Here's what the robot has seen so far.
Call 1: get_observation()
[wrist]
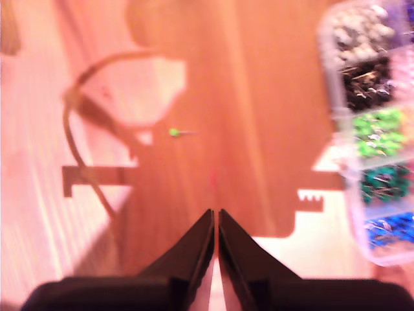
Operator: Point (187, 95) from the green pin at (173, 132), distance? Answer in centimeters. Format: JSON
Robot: {"value_cm": 2.1}
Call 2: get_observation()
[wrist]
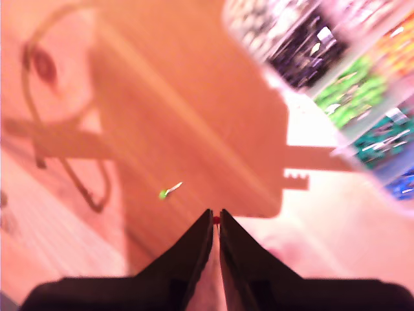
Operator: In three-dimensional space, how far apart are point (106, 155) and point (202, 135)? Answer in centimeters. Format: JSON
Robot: {"value_cm": 5.4}
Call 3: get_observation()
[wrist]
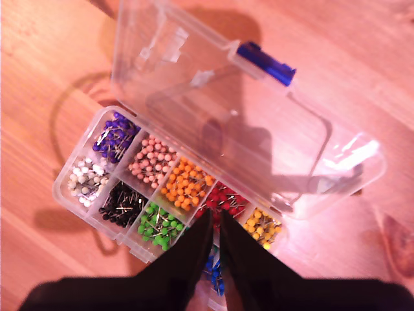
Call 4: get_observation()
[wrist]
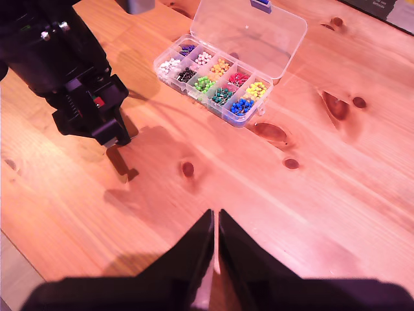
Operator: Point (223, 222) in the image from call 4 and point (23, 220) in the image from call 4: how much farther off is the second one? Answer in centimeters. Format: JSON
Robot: {"value_cm": 15.2}
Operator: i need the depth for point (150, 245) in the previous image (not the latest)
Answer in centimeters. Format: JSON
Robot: {"value_cm": 16.9}
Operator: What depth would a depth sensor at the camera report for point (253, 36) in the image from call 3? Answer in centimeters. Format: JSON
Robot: {"value_cm": 16.7}
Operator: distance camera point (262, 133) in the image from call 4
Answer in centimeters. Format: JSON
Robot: {"value_cm": 30.4}
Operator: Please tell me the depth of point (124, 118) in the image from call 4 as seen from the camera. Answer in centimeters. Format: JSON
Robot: {"value_cm": 31.7}
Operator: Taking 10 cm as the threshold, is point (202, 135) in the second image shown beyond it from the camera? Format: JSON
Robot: {"value": true}
